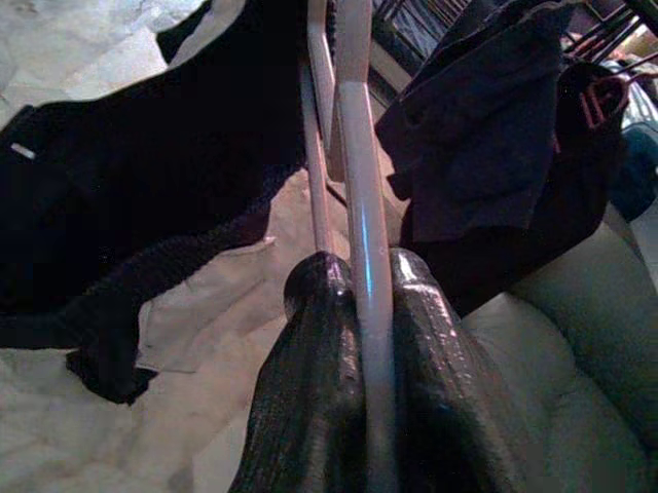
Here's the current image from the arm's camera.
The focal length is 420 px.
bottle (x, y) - no bottle in this image
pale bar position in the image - (361, 220)
